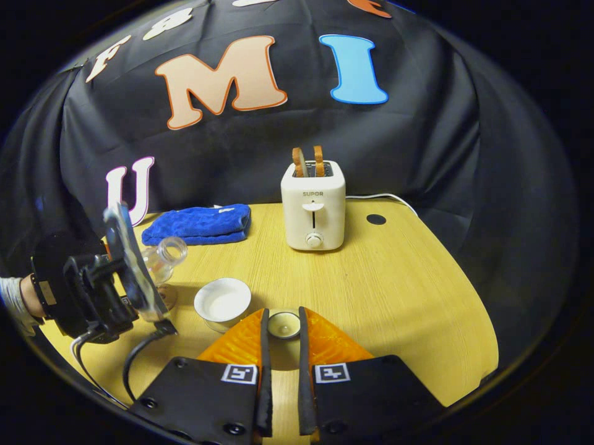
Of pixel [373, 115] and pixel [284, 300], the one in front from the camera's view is pixel [284, 300].
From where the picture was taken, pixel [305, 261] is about 39 centimeters away.
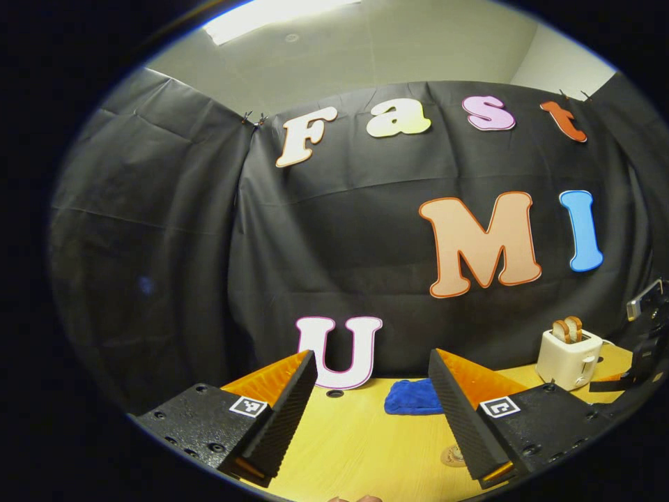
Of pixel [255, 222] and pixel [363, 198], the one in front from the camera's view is pixel [363, 198].
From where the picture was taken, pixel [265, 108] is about 107 centimeters away.
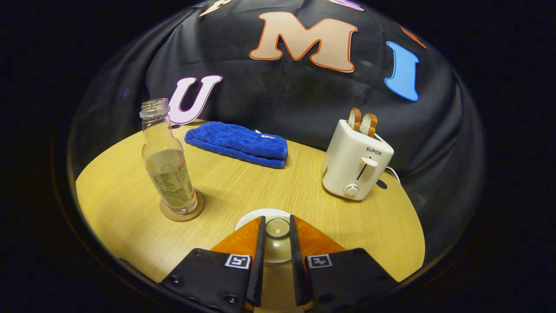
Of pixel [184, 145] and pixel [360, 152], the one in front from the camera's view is pixel [360, 152].
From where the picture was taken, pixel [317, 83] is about 40 centimeters away.
